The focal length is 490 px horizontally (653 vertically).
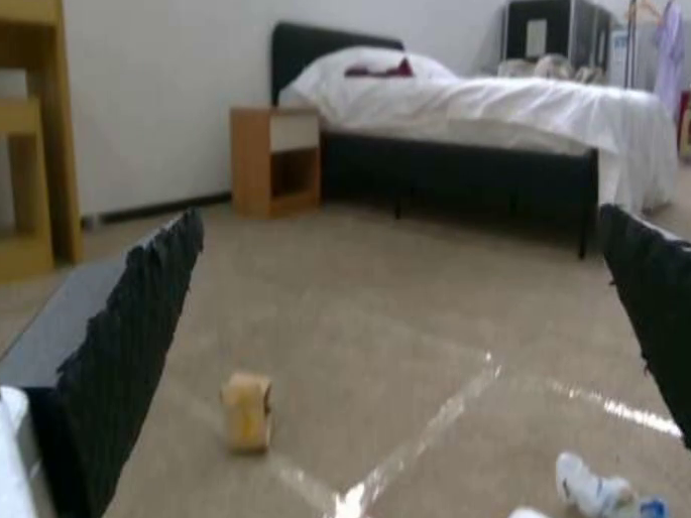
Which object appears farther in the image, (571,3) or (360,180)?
(571,3)

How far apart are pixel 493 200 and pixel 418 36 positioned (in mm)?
2341

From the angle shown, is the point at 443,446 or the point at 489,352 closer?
the point at 443,446

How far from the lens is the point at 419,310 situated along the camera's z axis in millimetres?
1583

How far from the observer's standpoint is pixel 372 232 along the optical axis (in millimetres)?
2440

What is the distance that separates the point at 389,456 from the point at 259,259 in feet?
3.973

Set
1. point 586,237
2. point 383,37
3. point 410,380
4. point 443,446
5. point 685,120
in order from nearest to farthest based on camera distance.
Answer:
point 443,446 → point 410,380 → point 586,237 → point 383,37 → point 685,120

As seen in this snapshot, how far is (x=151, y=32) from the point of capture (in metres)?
2.558

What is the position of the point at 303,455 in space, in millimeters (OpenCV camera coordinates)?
(-81, 285, 969)

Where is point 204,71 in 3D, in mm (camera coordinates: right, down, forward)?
(-805, -809, 2803)

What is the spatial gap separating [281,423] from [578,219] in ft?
5.176

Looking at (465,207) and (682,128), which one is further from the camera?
(682,128)

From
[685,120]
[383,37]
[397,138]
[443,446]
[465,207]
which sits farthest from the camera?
[685,120]

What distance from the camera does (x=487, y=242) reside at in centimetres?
225.8

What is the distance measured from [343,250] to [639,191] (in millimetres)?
1452

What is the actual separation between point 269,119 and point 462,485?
1.945m

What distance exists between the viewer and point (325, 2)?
3433 mm

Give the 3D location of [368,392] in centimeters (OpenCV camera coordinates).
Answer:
(5.6, 23.4, 116.0)

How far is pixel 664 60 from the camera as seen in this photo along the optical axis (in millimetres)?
3879

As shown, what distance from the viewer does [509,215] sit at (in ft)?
9.010

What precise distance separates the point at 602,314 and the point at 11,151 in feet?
7.443

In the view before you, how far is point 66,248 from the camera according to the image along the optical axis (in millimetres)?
1974

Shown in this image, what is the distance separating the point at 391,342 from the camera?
138.6cm
